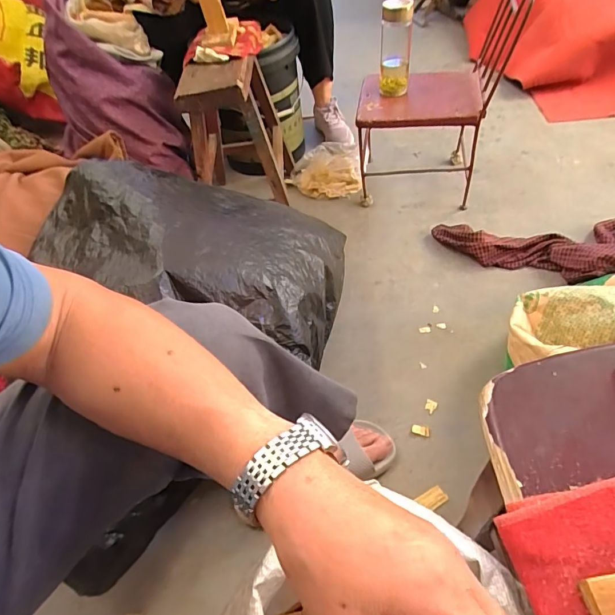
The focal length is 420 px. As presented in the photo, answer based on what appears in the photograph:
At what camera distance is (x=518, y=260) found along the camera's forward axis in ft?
3.280

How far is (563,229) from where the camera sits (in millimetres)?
1067

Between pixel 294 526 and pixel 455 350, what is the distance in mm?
746

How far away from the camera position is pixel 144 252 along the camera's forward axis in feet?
2.171

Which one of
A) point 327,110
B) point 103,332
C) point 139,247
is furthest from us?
point 327,110

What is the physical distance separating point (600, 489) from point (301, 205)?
41.68 inches

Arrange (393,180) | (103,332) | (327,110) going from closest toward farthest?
(103,332)
(393,180)
(327,110)

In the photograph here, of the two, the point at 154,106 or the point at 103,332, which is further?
the point at 154,106

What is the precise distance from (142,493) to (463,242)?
88.2cm

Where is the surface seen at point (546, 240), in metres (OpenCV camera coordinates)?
(0.571, -0.161, 0.991)

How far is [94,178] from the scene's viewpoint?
76.5cm

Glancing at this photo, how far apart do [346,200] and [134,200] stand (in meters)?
0.686

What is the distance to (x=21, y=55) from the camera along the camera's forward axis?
1.653 metres

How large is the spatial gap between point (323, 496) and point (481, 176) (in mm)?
1253

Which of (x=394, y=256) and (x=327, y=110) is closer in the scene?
(x=394, y=256)

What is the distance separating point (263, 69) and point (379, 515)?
1.157 m

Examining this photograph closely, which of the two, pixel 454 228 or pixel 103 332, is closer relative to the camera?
pixel 103 332

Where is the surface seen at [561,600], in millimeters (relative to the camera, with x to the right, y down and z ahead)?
(149, 171, 251)

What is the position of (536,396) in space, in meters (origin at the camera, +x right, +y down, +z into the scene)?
(0.181, 0.070, 0.334)

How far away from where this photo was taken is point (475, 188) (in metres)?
1.183

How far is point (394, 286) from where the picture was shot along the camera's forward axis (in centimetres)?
101.1

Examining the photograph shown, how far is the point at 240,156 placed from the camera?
1.331 metres

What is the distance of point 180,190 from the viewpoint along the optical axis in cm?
76.5
